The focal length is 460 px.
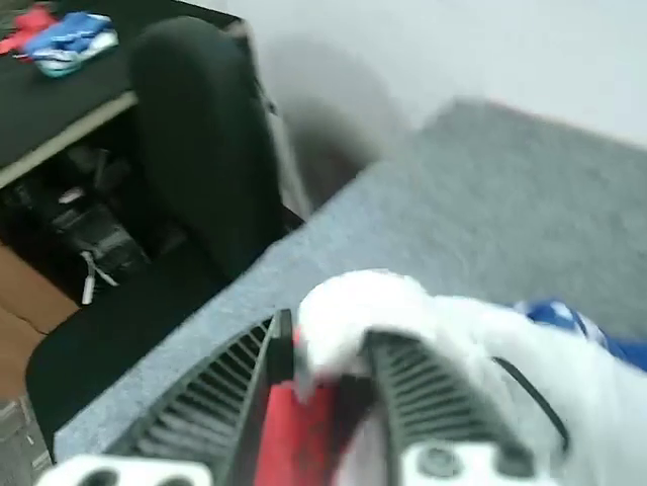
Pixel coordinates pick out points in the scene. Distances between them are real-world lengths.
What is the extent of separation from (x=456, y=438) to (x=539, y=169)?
440mm

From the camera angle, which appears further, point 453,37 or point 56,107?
point 56,107

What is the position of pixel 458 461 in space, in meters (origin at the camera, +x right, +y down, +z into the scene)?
(0.022, 0.035, 0.073)

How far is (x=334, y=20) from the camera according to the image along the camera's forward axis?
77.5 centimetres

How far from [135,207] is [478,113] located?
1.400 m

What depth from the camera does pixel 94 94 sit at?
102.7 centimetres

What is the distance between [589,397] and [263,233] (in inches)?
22.43

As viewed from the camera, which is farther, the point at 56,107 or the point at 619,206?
the point at 56,107

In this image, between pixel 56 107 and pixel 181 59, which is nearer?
pixel 181 59

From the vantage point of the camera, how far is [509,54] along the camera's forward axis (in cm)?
51.5

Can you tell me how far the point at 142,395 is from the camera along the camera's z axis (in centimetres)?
42.3

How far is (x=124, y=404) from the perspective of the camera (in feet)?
1.384

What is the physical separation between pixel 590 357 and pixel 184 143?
26.85 inches

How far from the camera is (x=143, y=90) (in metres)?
0.819

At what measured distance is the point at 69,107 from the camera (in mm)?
1017

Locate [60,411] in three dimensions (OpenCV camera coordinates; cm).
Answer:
(-48.3, 30.8, 84.3)

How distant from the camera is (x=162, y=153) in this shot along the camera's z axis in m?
0.861

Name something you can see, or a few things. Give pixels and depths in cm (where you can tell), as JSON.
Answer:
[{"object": "black chair", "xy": [203, 152], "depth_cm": 71.9}, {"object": "blue shirt", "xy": [552, 314], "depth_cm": 30.7}, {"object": "desk", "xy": [71, 111], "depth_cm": 100.2}, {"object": "white shirt", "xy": [486, 343]}]
